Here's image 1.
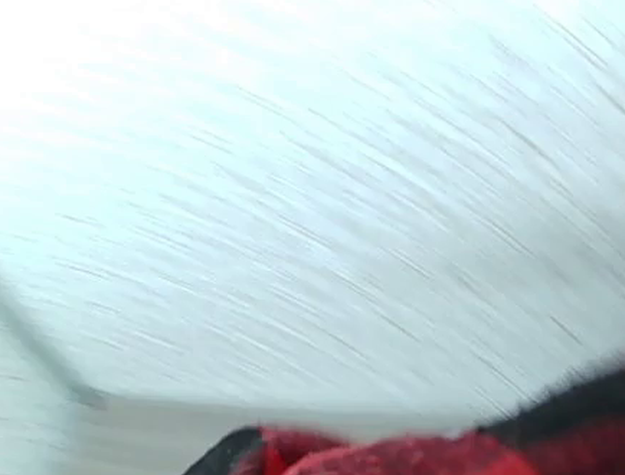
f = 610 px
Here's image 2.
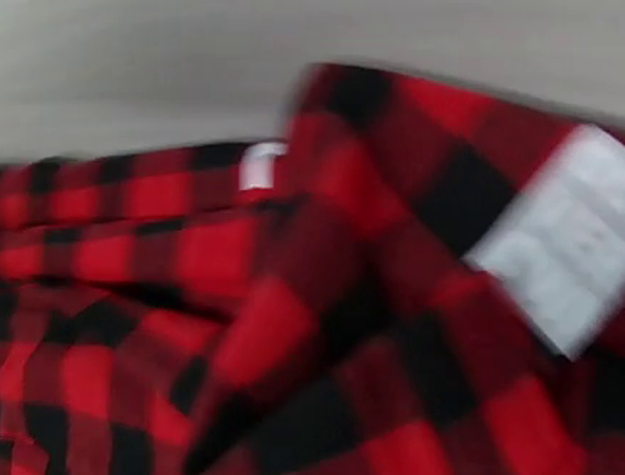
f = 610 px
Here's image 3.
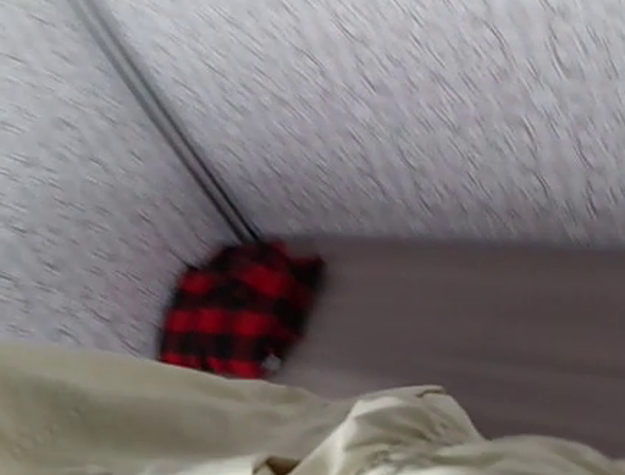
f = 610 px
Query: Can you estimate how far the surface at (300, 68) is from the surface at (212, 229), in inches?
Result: 15.8 inches
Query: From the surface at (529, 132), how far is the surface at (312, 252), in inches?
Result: 16.9 inches
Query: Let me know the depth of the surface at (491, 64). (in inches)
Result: 24.6 inches
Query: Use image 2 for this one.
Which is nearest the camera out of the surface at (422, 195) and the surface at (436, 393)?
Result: the surface at (436, 393)
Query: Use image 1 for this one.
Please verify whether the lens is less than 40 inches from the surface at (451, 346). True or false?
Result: true
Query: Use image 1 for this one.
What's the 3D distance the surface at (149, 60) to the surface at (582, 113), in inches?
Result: 13.5 inches
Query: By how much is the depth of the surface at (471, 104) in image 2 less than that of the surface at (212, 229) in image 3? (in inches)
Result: 33.1 inches
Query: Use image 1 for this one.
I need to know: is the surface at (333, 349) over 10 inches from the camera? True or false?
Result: true
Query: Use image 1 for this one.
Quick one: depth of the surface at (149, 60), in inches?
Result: 18.9 inches
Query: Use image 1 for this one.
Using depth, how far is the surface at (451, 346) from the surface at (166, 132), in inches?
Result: 13.5 inches
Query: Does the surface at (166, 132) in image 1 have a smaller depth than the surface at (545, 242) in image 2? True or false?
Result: false
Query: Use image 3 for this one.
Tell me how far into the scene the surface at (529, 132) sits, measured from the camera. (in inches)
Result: 26.3 inches
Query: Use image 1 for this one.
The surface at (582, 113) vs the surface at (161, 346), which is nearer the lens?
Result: the surface at (582, 113)
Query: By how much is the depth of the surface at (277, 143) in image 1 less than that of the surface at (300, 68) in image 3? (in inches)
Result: 10.8 inches
